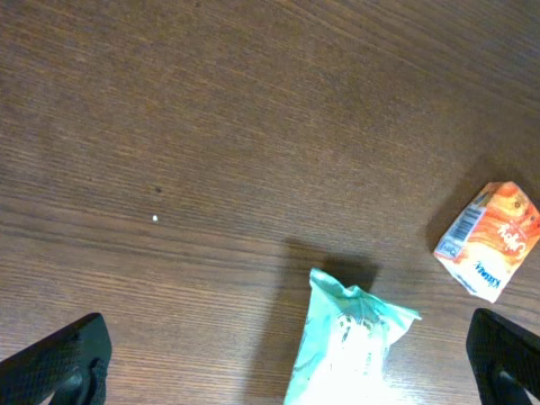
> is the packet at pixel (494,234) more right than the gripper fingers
yes
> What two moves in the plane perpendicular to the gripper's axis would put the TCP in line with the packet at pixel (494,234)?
right by 14.5 cm; down by 6.1 cm
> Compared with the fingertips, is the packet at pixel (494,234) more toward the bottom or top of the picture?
top
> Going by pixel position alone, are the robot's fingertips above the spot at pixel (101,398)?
yes
